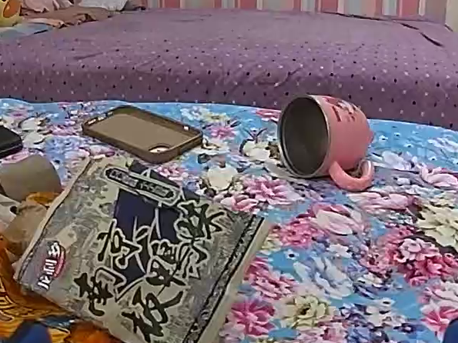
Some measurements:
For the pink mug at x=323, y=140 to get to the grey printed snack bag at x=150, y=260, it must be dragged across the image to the left.
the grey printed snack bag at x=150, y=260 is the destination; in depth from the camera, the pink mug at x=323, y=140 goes closer
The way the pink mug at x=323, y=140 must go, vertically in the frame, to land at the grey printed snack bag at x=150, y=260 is down.
